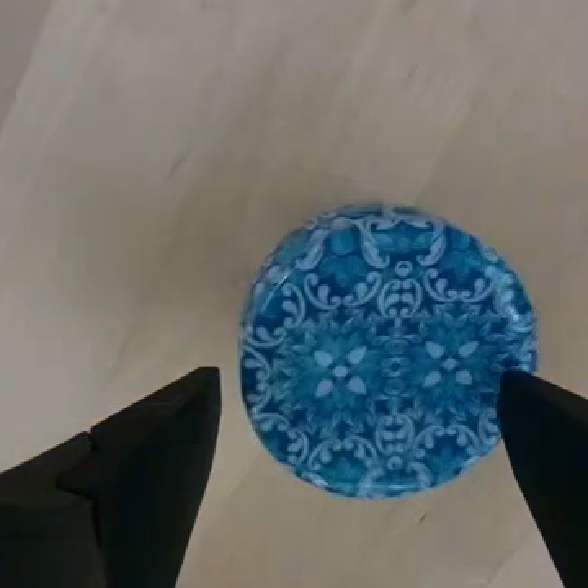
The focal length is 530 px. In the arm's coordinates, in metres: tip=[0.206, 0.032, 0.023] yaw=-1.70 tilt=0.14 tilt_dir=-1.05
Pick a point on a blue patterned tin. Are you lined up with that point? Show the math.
Blue patterned tin: pixel (387, 350)
Spot straight below the gripper: (357, 391)
Error right in the image ≈ 0.006 m
Error up in the image ≈ 0.010 m
Image right, in the arm's axes = (cos(yaw), sin(yaw)) = (cos(-1.70), sin(-1.70)) = (-0.129, -0.992)
Image up, in the arm's axes = (-sin(yaw), cos(yaw)) = (0.992, -0.129)
Move = error right * image right + error up * image up = 0.006 * (-0.129, -0.992) + 0.010 * (0.992, -0.129) = (0.009, -0.007) m
New position = tip + move = (0.206, 0.032) + (0.009, -0.007) = (0.215, 0.025) m
Distance to move = sqrt(0.009^2 + (-0.007)^2) = 0.011 m
Lined up (within 0.02 m)? 0.011 < 0.02, so yes
